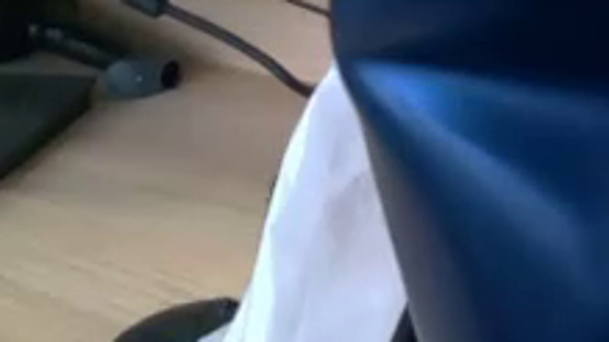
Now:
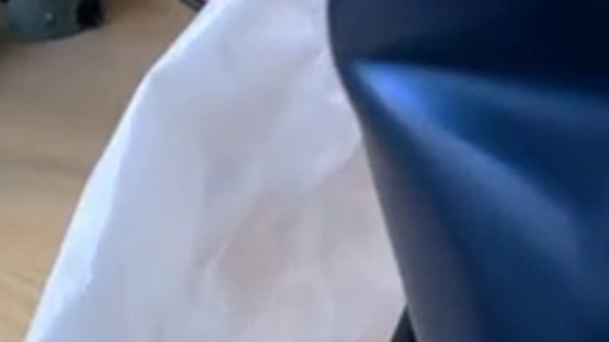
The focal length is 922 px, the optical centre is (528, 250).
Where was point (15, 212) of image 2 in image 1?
[135, 222]
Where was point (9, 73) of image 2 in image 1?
[112, 123]
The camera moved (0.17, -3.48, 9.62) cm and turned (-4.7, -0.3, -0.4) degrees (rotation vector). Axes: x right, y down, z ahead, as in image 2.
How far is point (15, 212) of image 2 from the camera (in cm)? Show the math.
In image 1: (135, 222)
Lens distortion: small
With the camera's turn undone = (135, 222) rotated by (4.7, 0.3, 0.4) degrees = (139, 143)
Disparity in x = 139 - 15 = 124 px
Pixels from centre = 139 - 528 = -389 px
Depth = (focal length * move right - pixels from centre * move ahead) / disparity = (922 * 0.17 - (-389) * 9.62) / 124 = (156.74 - (-3742.18)) / 124 = 3898.92 / 124 = 31.4 cm
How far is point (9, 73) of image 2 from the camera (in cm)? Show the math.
In image 1: (112, 123)
Lens distortion: small
With the camera's turn undone = (112, 123) rotated by (4.7, 0.3, 0.4) degrees = (113, 42)
Disparity in x = 113 - 9 = 104 px
Pixels from centre = 113 - 528 = -415 px
Depth = (focal length * move right - pixels from centre * move ahead) / disparity = (922 * 0.17 - (-415) * 9.62) / 104 = (156.74 - (-3992.3)) / 104 = 4149.04 / 104 = 39.9 cm
